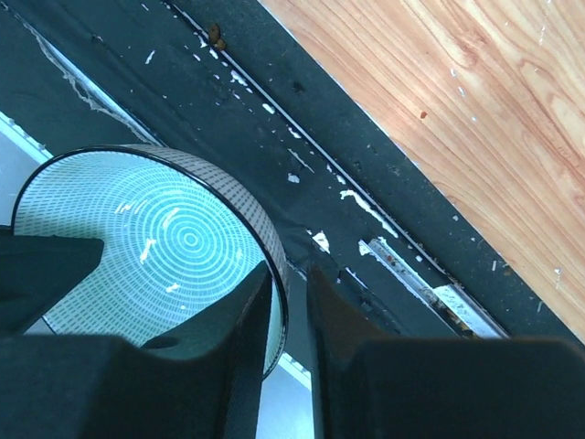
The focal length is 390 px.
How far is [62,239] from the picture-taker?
0.537ft

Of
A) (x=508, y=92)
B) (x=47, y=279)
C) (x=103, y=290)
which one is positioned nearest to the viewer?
(x=47, y=279)

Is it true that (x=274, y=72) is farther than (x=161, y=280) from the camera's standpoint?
Yes

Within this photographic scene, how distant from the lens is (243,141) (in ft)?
0.757

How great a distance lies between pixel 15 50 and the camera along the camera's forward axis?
22.4 centimetres

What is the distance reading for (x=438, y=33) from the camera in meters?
0.197

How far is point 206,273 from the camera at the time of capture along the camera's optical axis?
0.600ft

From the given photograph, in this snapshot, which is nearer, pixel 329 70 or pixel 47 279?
pixel 47 279

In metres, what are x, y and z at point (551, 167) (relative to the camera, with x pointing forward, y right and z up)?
(0.214, 0.145, 0.029)

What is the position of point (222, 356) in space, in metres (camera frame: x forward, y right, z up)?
(0.065, -0.011, -0.022)

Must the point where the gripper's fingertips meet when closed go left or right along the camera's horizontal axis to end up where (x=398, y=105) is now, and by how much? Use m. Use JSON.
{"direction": "right", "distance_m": 0.059}

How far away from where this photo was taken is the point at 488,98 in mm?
205

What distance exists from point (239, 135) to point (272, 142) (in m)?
0.020

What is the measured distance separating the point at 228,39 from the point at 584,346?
0.301 meters

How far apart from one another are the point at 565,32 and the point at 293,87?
140 mm

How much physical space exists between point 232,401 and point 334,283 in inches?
7.54

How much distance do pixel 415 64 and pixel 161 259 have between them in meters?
0.162

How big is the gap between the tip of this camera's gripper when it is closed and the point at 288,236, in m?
0.100

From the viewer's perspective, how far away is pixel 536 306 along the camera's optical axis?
0.259m

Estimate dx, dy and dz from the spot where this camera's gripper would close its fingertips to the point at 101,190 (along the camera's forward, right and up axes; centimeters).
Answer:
(1.1, -7.6, 3.0)

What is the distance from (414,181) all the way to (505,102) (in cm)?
6.3

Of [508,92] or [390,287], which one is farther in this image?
[390,287]

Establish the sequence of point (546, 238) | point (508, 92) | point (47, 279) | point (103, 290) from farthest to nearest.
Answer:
1. point (546, 238)
2. point (508, 92)
3. point (103, 290)
4. point (47, 279)

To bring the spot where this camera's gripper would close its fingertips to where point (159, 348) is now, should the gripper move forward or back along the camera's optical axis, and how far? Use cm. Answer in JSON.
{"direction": "back", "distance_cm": 7.8}

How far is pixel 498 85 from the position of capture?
0.664ft

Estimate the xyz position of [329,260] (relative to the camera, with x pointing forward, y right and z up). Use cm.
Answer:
(25.2, 2.4, -2.6)

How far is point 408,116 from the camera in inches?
8.43
